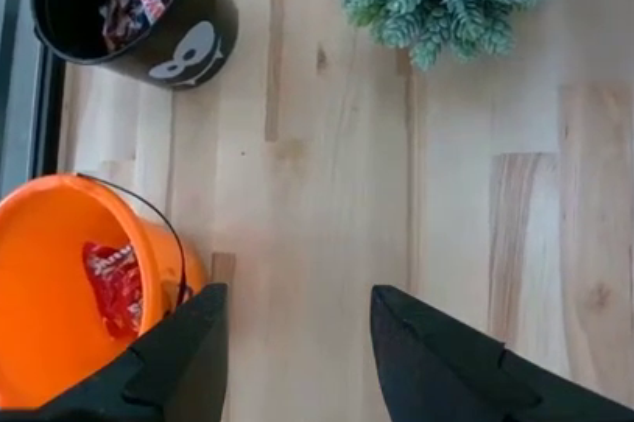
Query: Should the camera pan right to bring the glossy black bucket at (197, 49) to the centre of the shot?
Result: no
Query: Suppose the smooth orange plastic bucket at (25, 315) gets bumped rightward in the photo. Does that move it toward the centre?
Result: yes
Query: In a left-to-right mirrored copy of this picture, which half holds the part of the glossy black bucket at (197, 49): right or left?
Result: right
